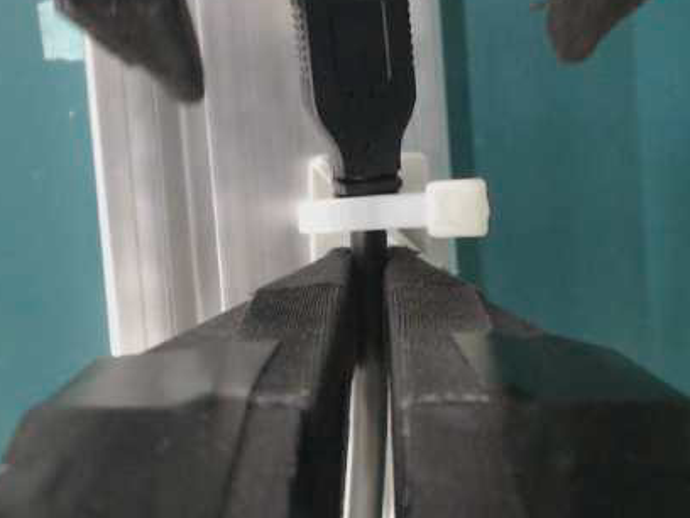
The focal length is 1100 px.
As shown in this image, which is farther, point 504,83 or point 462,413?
point 504,83

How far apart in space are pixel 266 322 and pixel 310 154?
7.7cm

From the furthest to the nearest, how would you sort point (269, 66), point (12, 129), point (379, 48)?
point (12, 129)
point (269, 66)
point (379, 48)

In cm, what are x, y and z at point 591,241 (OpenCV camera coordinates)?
(4.9, -0.4, 21.9)

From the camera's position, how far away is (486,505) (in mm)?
73

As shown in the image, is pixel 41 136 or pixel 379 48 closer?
pixel 379 48

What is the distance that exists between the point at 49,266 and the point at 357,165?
3.20 inches

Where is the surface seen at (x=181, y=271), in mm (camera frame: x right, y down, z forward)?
(-28, 2, 187)

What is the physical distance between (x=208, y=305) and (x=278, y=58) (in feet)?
0.14

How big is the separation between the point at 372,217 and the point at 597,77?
8.2cm

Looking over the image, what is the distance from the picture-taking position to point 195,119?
18.6 cm

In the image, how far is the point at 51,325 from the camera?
0.21 meters

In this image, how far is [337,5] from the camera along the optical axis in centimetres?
14.9

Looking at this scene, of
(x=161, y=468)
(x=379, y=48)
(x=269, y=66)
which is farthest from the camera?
(x=269, y=66)

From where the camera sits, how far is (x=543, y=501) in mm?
73

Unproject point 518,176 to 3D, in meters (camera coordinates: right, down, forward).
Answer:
(0.034, -0.016, 0.216)

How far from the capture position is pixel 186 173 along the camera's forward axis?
0.610 ft

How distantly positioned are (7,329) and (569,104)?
0.383 ft

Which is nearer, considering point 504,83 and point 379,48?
point 379,48

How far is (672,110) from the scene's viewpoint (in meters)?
0.22

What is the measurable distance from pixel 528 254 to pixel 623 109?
0.114ft

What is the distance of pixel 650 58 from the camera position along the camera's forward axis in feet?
0.71

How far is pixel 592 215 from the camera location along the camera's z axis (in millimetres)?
218
